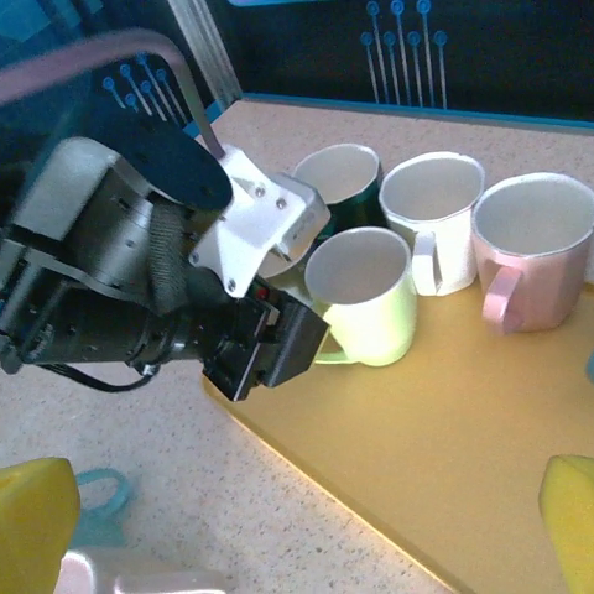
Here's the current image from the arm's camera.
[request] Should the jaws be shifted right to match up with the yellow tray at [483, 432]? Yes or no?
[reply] yes
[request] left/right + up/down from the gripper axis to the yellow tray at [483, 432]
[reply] Move the gripper 13.6 cm to the right and 17.7 cm down.
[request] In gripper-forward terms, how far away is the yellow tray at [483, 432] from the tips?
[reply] 21.6 cm or so.
